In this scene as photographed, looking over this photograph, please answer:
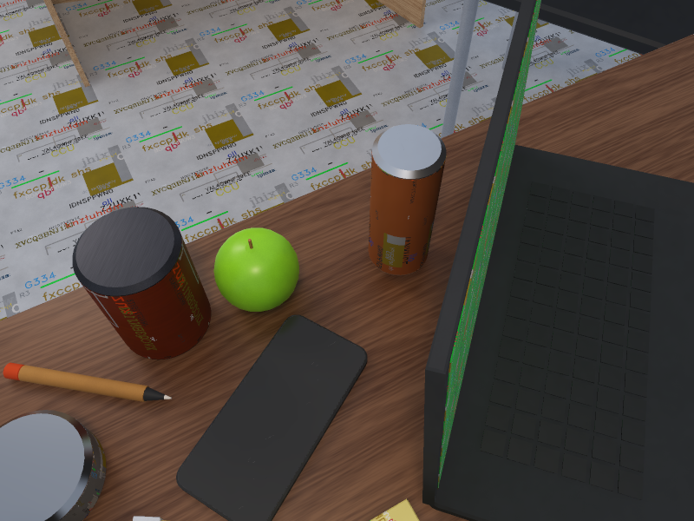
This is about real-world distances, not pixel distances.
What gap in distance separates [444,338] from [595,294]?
0.306 metres

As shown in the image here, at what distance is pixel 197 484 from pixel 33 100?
4.918ft

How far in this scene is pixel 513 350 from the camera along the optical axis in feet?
1.520

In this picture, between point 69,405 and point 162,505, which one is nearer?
point 162,505

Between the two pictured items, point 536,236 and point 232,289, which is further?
point 536,236

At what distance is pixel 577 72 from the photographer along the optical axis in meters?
1.623

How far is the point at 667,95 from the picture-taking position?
64.1cm

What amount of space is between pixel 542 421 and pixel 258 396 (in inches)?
8.34

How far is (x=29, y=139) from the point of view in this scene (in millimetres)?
1503

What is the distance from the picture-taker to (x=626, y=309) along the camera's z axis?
0.483 m

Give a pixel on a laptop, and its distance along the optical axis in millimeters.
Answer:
[563,337], 469 millimeters

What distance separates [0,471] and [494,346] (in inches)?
14.29

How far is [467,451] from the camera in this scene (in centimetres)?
42.2

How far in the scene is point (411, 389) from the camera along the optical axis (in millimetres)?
460

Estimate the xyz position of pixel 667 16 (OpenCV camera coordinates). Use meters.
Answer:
(0.547, -0.417, 1.008)

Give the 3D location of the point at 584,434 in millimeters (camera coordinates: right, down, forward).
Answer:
(171, 126, 427)

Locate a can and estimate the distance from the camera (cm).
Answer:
(403, 196), 42.4 cm

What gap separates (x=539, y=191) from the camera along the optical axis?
55.1 centimetres

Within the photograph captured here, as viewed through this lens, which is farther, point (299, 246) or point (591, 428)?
point (299, 246)

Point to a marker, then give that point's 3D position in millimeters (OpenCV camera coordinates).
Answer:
[81,383], at (-203, 94, 453)
